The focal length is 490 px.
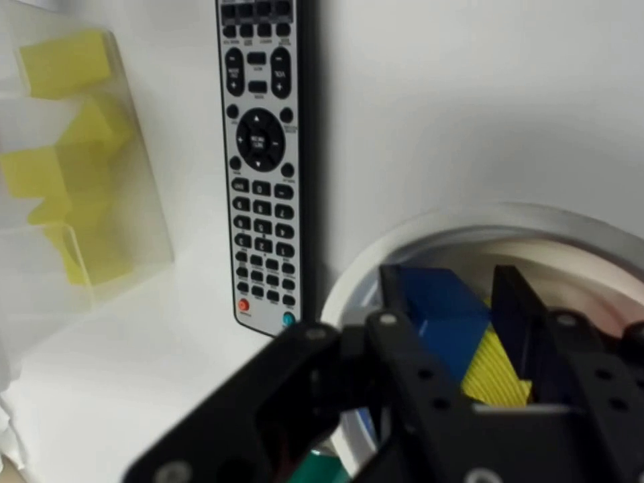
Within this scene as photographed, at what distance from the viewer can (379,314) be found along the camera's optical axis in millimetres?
127

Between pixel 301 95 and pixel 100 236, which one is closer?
pixel 301 95

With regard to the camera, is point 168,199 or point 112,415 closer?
point 168,199

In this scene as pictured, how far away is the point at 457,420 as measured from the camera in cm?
8.2

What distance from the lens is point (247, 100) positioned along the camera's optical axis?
0.748ft

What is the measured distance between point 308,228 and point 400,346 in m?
0.132

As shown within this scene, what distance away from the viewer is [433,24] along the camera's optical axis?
0.194 meters

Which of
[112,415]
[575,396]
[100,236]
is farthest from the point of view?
[112,415]

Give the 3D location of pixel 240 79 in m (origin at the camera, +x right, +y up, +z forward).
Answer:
(-0.036, 0.073, 0.225)

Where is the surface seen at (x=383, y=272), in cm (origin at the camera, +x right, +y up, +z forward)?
(2.0, -1.0, 15.8)

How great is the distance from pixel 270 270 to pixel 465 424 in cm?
17.5

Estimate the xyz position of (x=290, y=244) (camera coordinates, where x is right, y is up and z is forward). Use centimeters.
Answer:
(-1.5, -0.1, 23.6)

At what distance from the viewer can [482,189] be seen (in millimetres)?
198

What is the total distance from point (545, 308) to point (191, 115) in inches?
8.65

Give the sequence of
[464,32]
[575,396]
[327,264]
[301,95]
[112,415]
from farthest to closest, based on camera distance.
1. [112,415]
2. [327,264]
3. [301,95]
4. [464,32]
5. [575,396]

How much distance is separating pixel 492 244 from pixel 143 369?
0.965 feet

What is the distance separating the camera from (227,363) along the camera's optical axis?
0.320 meters

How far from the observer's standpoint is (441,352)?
15.9 centimetres

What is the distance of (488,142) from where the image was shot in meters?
0.192

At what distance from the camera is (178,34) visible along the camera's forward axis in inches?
10.65

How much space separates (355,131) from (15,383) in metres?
0.467

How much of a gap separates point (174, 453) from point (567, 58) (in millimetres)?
174

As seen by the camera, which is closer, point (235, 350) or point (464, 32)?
point (464, 32)
